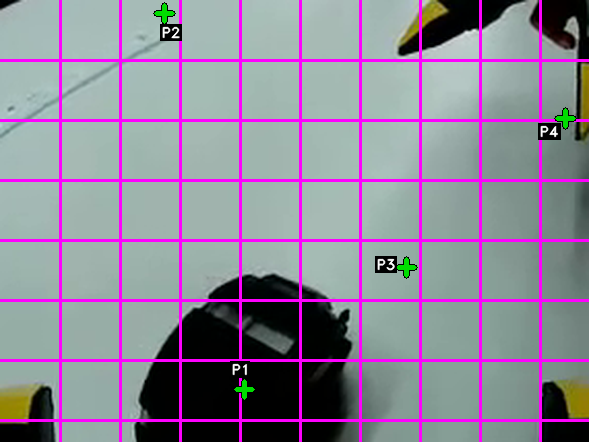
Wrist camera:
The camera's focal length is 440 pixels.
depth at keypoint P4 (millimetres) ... 362
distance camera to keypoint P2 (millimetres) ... 586
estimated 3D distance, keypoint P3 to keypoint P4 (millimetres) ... 262
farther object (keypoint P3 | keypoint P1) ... keypoint P3
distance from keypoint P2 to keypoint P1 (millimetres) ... 616
